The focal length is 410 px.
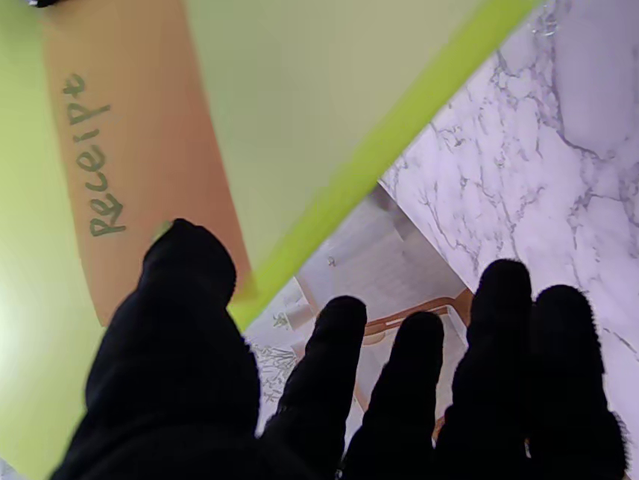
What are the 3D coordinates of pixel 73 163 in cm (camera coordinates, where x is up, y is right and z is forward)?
(3.2, -10.2, 18.6)

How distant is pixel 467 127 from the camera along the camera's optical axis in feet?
1.079

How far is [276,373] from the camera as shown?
1.907 feet

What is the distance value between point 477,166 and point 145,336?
0.323m

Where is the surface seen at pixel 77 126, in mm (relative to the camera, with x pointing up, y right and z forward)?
(47, -99, 184)

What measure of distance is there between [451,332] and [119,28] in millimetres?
517

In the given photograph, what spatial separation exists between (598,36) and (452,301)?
1.473 ft

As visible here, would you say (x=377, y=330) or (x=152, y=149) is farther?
(x=377, y=330)

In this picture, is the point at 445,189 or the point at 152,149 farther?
the point at 445,189

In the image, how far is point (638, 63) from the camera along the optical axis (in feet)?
0.554

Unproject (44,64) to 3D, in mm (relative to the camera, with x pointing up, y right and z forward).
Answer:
(73, -114, 188)

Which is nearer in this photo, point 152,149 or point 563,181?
point 152,149

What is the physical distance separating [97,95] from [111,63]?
0.047ft

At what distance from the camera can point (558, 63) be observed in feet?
0.697

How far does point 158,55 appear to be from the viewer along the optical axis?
16.9cm

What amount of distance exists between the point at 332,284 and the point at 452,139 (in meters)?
0.341

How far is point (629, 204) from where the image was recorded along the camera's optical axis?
8.00 inches

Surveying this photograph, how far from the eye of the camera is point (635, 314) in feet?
0.755

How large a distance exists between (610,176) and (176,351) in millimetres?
237

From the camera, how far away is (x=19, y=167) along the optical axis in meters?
0.195

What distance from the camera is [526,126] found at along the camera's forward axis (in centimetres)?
25.8

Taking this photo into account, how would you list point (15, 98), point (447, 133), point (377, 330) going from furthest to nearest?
point (377, 330) → point (447, 133) → point (15, 98)

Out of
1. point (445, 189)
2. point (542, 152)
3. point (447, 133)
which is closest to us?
point (542, 152)
